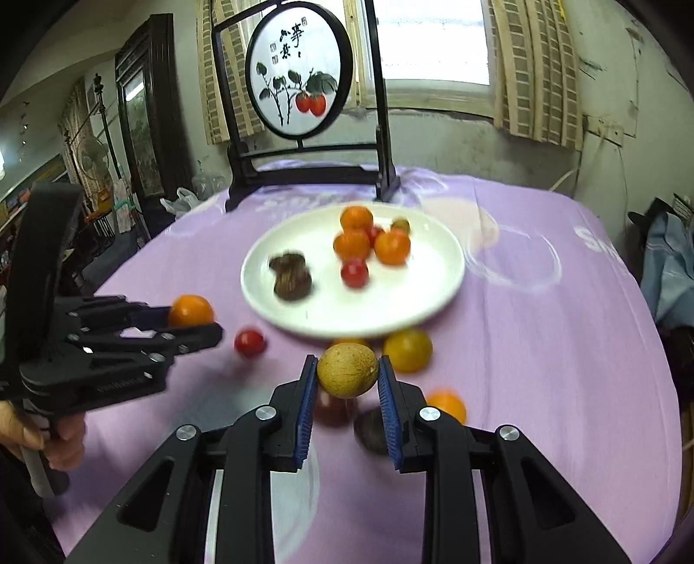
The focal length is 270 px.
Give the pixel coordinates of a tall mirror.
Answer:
(139, 130)

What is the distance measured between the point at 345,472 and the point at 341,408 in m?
0.050

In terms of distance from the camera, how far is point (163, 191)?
125.7 cm

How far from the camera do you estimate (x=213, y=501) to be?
117 millimetres

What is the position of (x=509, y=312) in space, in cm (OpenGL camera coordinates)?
(16.6, -1.8, -24.1)

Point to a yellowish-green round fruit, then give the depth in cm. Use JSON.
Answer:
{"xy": [347, 370], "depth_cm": 10.6}

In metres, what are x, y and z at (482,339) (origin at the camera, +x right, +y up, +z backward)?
(0.126, -0.042, -0.227)

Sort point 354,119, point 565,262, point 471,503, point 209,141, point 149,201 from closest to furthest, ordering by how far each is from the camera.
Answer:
point 471,503, point 565,262, point 354,119, point 209,141, point 149,201

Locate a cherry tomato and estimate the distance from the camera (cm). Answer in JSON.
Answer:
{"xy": [250, 342], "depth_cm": 23.4}

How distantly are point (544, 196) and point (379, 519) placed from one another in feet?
1.943

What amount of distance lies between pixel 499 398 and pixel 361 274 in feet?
0.593

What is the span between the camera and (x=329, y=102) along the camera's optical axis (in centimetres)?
35.7

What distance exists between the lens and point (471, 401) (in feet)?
0.612

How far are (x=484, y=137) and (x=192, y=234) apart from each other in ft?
3.331

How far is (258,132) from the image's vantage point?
3.338 feet

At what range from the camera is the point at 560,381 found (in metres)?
0.173

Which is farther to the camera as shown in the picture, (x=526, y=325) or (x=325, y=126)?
(x=325, y=126)

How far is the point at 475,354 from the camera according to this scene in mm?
218

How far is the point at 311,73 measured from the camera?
1.100 ft

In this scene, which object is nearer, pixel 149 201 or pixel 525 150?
pixel 525 150

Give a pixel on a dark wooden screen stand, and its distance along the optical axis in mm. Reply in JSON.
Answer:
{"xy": [299, 74], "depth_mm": 348}
